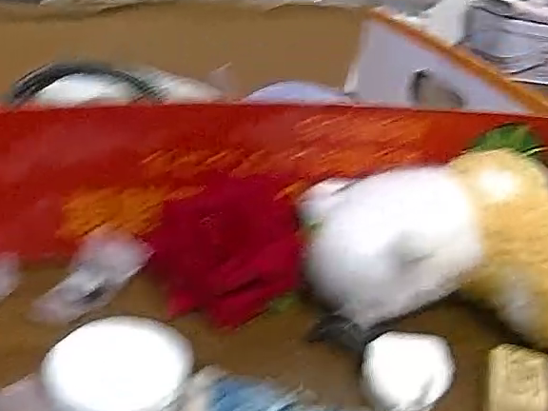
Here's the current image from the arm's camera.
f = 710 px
Query: Sliding the white-and-tan plush dog straight sideways out of the frame, which way is the longer trip, left or right?
Result: left
Query: Which direction, right or left, should a viewer glance to move from the white-lidded jar over to the white-and-tan plush dog in this picture?
Result: right
Query: If this photo were printed and then turned round through a half circle, which side would the white-lidded jar be on, right or left?
Result: right
Query: To centre the red cardboard box at (x=83, y=181) in a zoomed-in view, which direction should the image itself be dragged, right or left?
Result: right
Query: To spot the red cardboard box at (x=83, y=181) near the beginning of an edge-to-edge sweep of the photo, should the sweep begin at the right or left edge?
Result: left
